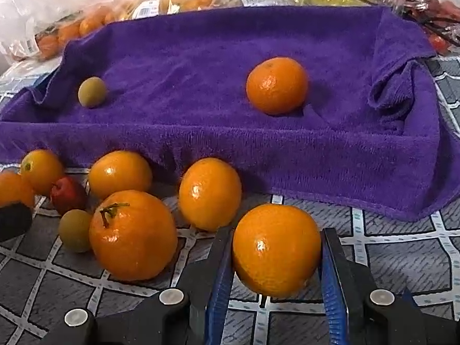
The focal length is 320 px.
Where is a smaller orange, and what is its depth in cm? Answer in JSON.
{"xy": [276, 248], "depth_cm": 9.8}
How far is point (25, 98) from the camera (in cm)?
22.1
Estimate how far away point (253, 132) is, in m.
0.156
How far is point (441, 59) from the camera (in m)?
0.261
